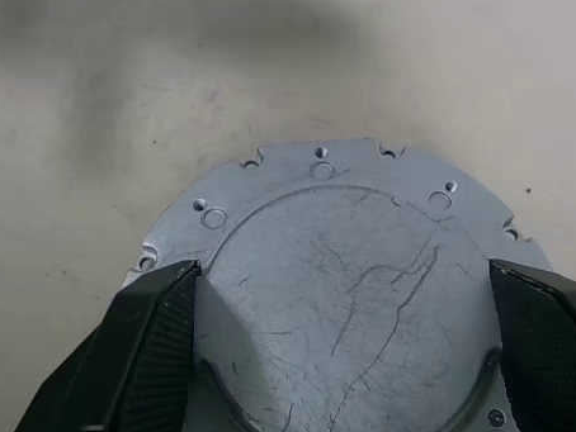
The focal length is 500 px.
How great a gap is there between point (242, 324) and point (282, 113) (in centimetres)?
8.7

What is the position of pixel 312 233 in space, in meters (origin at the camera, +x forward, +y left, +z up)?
(0.100, -0.005, -0.004)

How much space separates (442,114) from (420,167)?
0.068m

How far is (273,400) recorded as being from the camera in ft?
0.284

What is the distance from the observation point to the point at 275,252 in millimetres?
98

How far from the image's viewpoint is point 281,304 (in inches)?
3.68

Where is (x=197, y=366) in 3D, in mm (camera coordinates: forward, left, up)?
(89, 16, -27)

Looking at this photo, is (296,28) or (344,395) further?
(296,28)

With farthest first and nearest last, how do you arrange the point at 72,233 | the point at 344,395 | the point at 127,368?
the point at 72,233 > the point at 344,395 > the point at 127,368

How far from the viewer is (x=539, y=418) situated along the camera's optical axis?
7.6 cm

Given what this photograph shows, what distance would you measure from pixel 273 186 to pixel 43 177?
8.3 centimetres

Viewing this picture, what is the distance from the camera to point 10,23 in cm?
16.5

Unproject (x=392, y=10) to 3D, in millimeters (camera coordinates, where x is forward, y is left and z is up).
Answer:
(184, -38, 76)

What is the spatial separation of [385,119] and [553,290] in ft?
0.327

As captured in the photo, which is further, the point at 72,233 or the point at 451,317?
the point at 72,233

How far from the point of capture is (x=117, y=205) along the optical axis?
146 millimetres

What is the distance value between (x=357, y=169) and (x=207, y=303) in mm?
42

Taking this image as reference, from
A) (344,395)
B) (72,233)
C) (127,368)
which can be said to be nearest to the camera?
(127,368)

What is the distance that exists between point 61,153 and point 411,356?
0.119 m

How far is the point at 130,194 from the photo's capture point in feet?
0.484

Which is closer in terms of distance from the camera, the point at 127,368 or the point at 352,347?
the point at 127,368

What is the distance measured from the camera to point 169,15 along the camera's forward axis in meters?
0.172

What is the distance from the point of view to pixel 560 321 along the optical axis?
0.072 m
